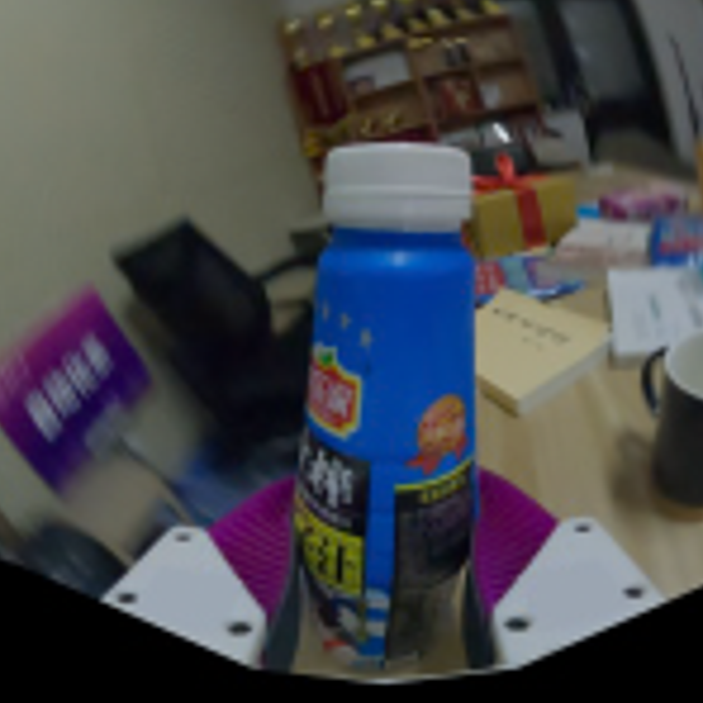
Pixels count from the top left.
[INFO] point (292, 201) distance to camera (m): 2.69
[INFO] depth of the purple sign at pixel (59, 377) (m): 1.02
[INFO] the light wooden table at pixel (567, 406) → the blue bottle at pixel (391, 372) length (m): 0.31
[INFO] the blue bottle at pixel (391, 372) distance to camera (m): 0.09
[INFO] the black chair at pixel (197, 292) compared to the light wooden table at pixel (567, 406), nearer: light wooden table
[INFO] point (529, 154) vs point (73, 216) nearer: point (73, 216)
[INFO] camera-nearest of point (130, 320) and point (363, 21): point (130, 320)
